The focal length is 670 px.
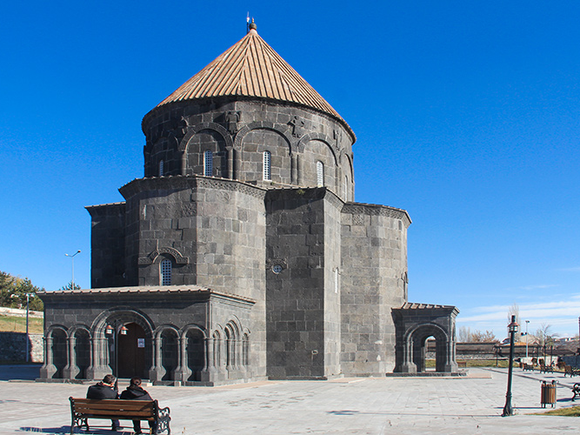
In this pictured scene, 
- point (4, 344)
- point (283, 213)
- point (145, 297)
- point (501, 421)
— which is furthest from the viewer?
point (4, 344)

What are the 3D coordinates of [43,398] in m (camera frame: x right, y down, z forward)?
(-6.85, 5.05, 18.85)

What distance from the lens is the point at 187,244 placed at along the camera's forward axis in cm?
2722

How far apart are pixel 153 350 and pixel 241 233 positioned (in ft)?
21.0

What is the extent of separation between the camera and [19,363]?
152ft

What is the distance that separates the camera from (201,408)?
16487 millimetres

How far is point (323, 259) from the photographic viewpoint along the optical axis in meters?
28.3

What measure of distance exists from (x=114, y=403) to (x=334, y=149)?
2223 centimetres

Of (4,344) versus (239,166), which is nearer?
(239,166)

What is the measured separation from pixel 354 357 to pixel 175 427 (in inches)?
708

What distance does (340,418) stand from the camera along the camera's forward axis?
48.2 ft

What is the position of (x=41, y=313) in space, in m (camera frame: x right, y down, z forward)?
(-23.83, 9.21, 64.92)

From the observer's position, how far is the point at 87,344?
83.2ft

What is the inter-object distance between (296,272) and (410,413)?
13.4m

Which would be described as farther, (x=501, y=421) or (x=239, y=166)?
(x=239, y=166)

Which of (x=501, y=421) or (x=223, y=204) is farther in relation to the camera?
(x=223, y=204)

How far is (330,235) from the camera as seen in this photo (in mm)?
29492

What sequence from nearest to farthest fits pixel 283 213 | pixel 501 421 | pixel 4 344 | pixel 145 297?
1. pixel 501 421
2. pixel 145 297
3. pixel 283 213
4. pixel 4 344

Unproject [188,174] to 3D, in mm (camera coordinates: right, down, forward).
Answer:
(-4616, -1954, 30650)

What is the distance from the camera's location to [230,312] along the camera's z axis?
25.8 meters

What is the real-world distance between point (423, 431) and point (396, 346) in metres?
19.4

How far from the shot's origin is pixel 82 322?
25133mm

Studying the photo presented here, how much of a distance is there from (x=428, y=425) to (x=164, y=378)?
13.2m
